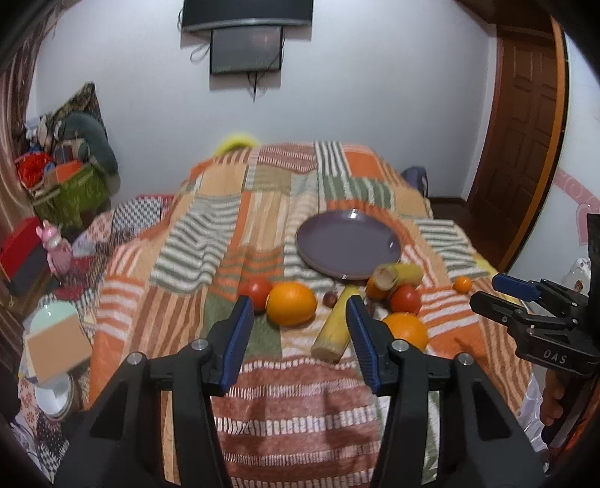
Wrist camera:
Q: Going by depth from the camera, is the purple plate at (346, 240) the nearer one relative to the surface at (241, 302)? Return a boolean.
A: false
Q: is the surface at (267, 276) closer than 70 cm to the camera
Return a boolean.
A: true
Q: Judging from the image, how far is the surface at (371, 234) from the purple plate at (346, 240)? (in centimetres) Digits only.
A: 5.6
Q: At what distance from the camera does the surface at (328, 407) appear? (in centimetres) Digits only.
A: 17.8
Q: I need to know if the surface at (124, 113) is closer than 200 cm to the camera. Return a boolean.
A: true
Q: So how far away from us is the surface at (145, 274) in this picture? (in centimetres) Digits only.
A: 29.2
